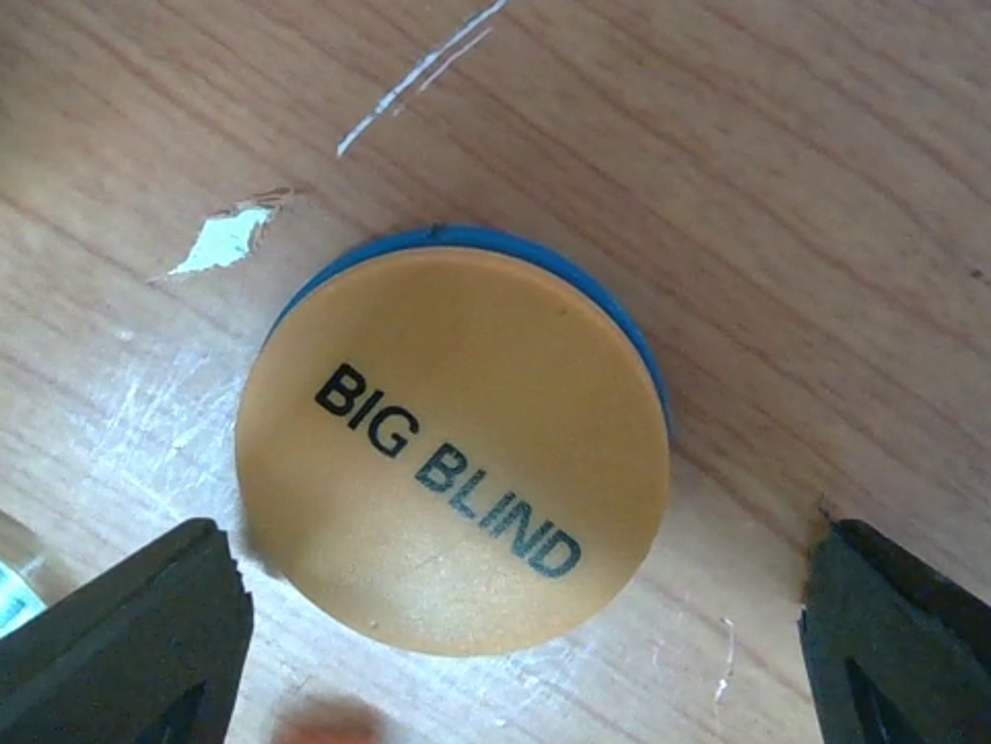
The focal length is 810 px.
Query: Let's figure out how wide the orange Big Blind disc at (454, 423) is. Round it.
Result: 2 inches.
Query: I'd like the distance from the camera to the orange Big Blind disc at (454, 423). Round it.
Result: 3 inches.
